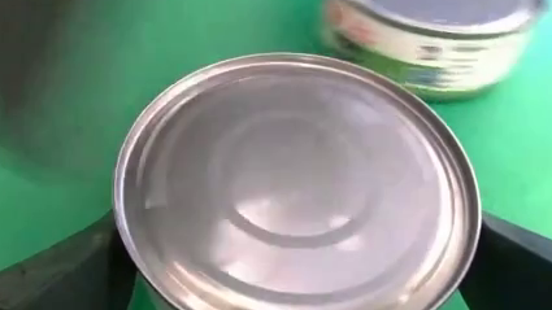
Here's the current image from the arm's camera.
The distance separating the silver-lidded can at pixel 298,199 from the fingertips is 16 mm.
